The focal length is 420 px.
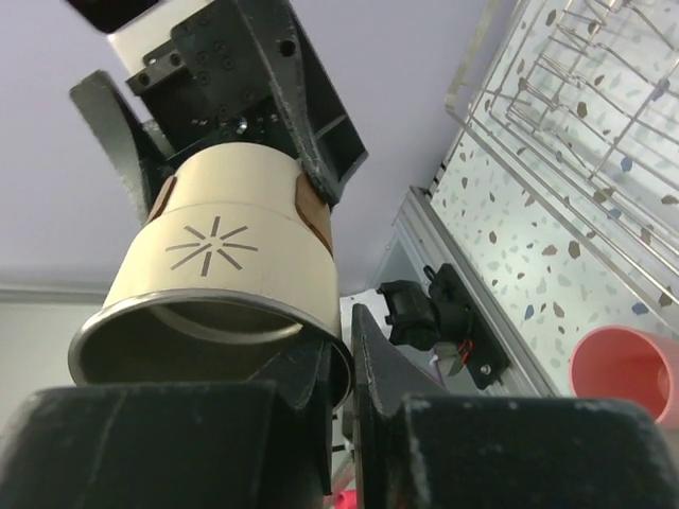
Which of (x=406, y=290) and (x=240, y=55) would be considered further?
(x=406, y=290)

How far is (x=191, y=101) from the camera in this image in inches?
8.97

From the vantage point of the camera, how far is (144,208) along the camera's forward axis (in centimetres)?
18.2

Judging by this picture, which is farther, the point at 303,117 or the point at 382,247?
the point at 382,247

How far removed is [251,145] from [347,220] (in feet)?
2.202

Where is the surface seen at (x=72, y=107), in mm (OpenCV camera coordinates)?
(-374, -208, 560)

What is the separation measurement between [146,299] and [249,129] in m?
0.151

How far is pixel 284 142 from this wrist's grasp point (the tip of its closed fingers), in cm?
12.4

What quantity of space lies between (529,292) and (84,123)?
0.644 metres

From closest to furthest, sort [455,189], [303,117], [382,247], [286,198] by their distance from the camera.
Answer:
[286,198], [303,117], [455,189], [382,247]

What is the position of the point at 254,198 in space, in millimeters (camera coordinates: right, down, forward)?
(-29, -19, 130)

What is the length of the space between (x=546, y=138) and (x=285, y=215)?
490 millimetres

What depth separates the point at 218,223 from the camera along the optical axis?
0.118 m

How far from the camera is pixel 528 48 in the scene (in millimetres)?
554

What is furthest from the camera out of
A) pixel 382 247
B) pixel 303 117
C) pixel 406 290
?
pixel 382 247

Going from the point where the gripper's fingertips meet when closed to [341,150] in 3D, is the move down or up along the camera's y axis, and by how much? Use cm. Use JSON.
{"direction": "up", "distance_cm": 7.4}

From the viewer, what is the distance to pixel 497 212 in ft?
1.943

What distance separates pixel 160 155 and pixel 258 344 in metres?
0.121

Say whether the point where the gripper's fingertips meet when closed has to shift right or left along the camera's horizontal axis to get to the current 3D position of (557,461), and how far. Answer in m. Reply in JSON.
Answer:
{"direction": "right", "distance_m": 0.017}

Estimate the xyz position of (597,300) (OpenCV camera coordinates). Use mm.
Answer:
(266, 42, 440)

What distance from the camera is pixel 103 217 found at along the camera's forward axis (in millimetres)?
684

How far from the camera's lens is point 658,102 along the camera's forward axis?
396 mm

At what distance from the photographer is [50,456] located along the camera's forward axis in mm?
30

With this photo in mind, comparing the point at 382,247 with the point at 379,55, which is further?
the point at 382,247

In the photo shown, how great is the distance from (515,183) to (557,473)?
1.923 feet

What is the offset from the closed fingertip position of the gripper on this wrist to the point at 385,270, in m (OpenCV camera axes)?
(0.081, 0.003, 0.734)

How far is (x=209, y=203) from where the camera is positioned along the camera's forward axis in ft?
0.411
